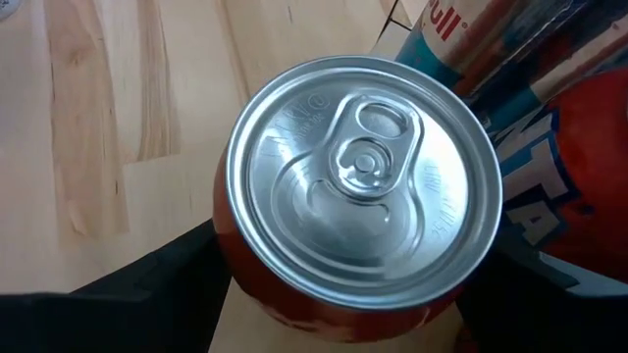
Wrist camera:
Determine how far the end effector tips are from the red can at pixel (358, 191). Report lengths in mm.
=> 41mm
